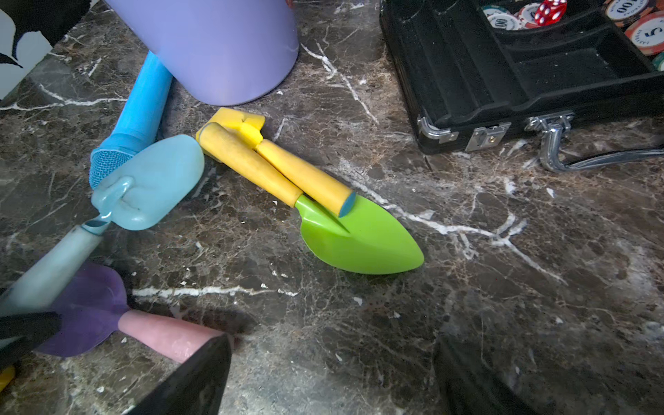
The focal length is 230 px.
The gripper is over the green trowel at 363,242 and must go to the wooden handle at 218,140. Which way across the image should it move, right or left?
Left.
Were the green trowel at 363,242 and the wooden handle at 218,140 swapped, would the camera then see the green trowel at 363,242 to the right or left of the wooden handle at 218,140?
Left.
